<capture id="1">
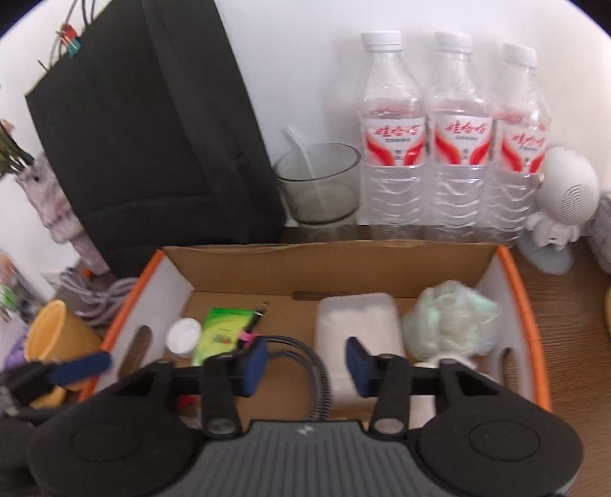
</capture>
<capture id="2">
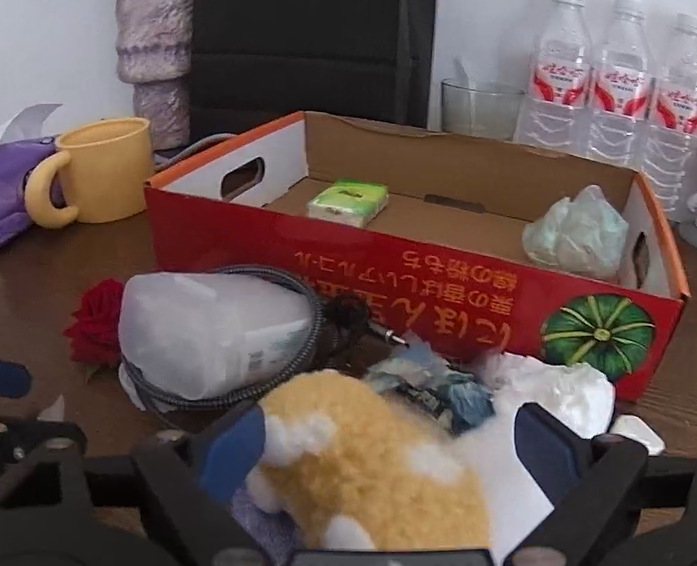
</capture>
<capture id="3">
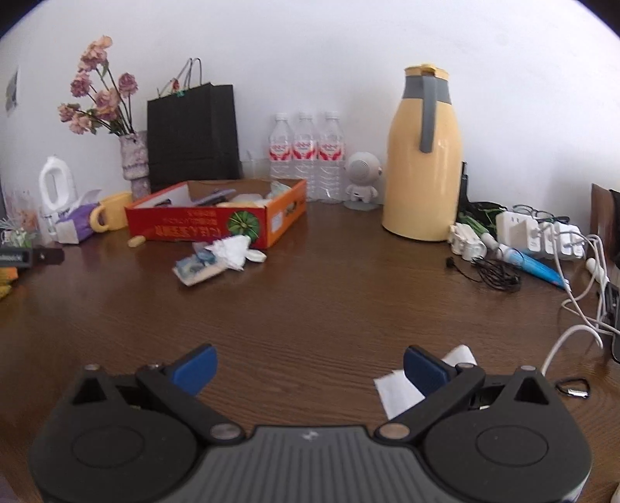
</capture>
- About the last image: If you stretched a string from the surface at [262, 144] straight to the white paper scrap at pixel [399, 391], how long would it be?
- 70.5 cm or so.
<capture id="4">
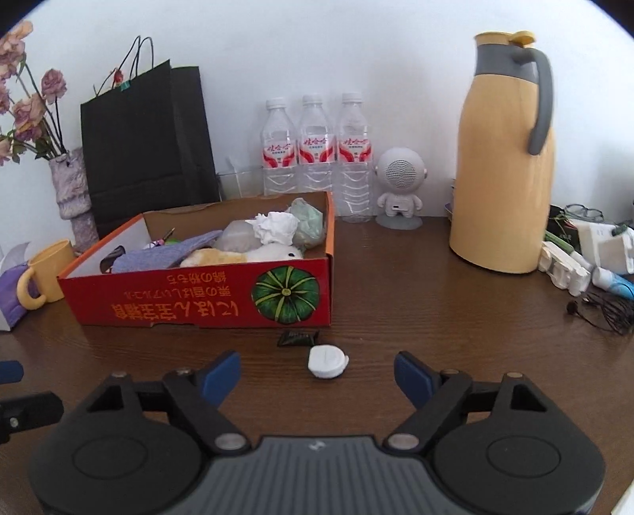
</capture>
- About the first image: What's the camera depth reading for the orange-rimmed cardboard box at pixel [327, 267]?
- Depth: 25.3 cm.
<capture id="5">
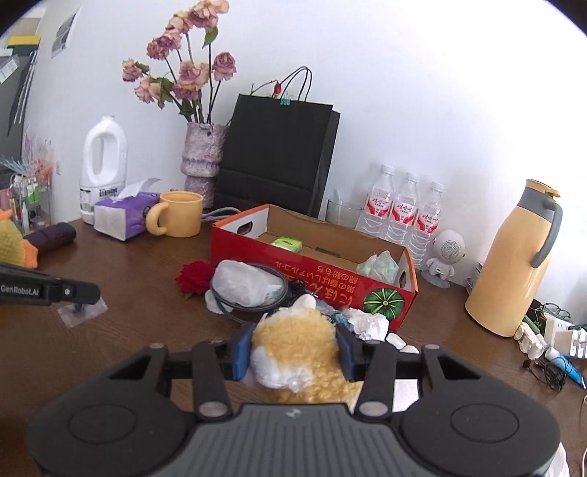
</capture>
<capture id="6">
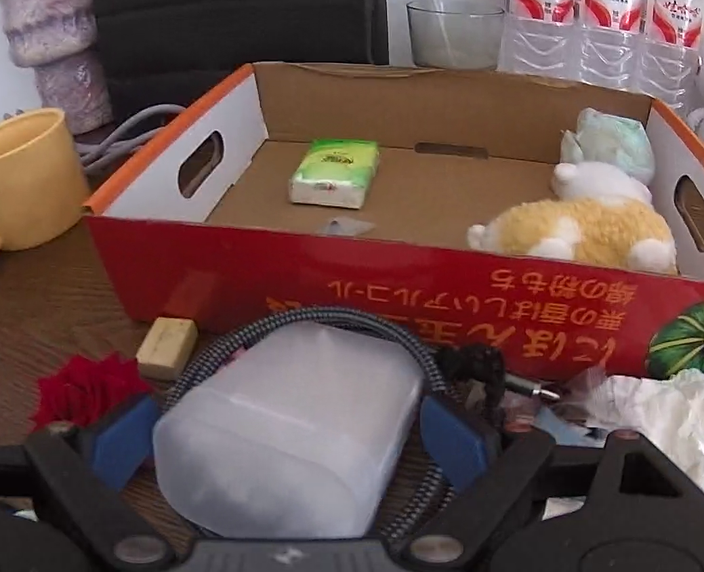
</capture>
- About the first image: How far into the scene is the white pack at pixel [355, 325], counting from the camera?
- Estimated at 21.1 cm.
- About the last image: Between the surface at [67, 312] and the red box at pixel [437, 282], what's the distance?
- Best guess: 21.4 cm.
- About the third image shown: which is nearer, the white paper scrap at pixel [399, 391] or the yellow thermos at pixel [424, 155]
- I'd say the white paper scrap.
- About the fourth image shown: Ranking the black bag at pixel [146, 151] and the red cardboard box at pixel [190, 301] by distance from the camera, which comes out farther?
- Looks like the black bag.
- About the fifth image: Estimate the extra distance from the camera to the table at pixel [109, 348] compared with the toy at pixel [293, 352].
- 12.2 cm.
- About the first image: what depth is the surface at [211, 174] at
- The surface at [211, 174] sits about 21.3 cm away.
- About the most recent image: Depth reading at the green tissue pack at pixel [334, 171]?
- Somewhere near 33.2 cm.
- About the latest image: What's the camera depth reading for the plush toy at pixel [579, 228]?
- Close to 22.0 cm.
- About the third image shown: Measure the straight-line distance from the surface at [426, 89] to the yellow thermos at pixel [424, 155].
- It comes to 11.4 cm.
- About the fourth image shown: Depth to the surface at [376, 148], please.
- Roughly 48.1 cm.
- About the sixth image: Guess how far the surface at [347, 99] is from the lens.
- I'd estimate 38.3 cm.
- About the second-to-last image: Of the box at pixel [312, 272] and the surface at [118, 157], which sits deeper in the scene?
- The surface at [118, 157] is further away.
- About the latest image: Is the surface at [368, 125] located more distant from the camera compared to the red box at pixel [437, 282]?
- Yep.
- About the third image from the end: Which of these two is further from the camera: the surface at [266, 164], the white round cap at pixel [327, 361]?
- The surface at [266, 164] lies farther out.
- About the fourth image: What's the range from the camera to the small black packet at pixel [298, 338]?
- 25.2 cm or so.
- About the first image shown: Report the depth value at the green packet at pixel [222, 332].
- 25.4 cm or so.
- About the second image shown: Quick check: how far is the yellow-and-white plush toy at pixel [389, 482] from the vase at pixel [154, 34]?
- Looks like 59.5 cm.
